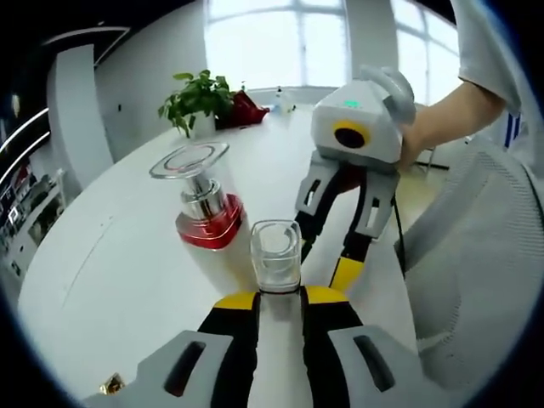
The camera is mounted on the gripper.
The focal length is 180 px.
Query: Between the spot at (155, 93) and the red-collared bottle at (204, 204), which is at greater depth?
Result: the spot at (155, 93)
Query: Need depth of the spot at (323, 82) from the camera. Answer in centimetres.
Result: around 179.9 cm
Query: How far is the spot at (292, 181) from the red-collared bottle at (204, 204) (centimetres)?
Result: around 30.3 cm
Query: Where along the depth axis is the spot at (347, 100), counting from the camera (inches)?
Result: around 4.1 in
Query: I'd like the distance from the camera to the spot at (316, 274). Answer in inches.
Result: around 8.0 in
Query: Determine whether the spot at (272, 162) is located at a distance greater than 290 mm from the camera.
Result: yes
